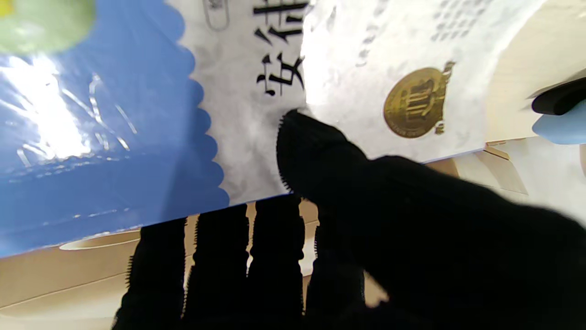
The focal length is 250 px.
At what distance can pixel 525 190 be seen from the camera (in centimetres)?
59.0

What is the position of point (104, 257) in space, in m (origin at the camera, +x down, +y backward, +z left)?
(0.128, -0.341, 0.246)

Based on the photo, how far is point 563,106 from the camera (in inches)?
8.66

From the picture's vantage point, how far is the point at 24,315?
30.6 cm

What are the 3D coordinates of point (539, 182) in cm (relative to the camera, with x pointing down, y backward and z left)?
(4.4, -61.9, -64.5)

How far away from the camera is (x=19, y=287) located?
12.16 inches

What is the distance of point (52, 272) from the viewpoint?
12.66 inches

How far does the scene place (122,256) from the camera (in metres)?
0.35

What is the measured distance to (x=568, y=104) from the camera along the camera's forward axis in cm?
21.8

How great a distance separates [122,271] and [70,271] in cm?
6.2

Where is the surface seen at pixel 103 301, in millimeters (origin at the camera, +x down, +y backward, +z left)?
(187, -337, 246)

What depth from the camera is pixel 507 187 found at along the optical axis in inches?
22.37

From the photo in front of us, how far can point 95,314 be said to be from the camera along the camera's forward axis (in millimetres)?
332
